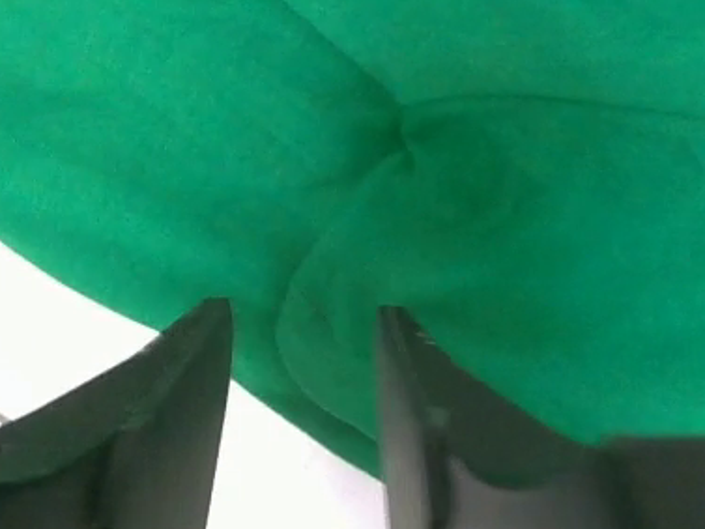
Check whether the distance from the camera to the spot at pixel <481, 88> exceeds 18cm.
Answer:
nope
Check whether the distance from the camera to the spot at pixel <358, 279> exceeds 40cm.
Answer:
nope
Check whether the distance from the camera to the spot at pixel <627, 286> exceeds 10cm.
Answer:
yep
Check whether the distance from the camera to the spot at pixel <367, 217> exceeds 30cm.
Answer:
nope
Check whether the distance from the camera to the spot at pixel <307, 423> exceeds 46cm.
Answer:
nope
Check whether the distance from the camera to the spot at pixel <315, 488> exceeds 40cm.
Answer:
nope
